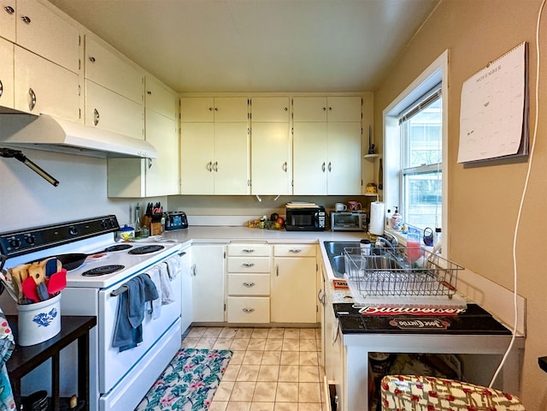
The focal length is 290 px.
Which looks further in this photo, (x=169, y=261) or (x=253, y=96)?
(x=253, y=96)

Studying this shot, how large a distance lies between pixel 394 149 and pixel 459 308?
1.75 m

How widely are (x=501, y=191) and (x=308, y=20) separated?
1.41 meters

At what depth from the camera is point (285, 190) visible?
3.16 metres

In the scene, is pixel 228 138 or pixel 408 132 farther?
pixel 228 138

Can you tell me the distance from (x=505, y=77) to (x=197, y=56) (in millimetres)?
2022

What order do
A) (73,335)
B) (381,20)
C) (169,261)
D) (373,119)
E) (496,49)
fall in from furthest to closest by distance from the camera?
(373,119), (169,261), (381,20), (73,335), (496,49)

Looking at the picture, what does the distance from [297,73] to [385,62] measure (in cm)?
74

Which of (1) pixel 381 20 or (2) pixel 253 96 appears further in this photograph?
(2) pixel 253 96

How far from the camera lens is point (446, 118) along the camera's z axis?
59.0 inches

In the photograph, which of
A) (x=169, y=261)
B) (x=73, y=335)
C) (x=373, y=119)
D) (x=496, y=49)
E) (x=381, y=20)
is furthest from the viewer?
(x=373, y=119)

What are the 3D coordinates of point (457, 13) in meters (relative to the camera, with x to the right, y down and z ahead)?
(0.89, -0.93, 1.40)

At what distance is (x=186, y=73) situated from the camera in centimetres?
262

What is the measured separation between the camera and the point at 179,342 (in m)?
2.42

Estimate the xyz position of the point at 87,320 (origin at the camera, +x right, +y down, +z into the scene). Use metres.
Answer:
(-0.93, 0.57, 1.44)

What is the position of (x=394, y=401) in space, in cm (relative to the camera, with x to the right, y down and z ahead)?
(37, 59, 87)

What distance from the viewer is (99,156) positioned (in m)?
2.33

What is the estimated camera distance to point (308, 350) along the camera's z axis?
2.44 metres

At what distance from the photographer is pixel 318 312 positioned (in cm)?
275

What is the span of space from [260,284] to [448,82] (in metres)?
2.16

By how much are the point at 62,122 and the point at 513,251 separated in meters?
2.15

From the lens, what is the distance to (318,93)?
10.2 feet

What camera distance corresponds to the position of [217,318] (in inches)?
111
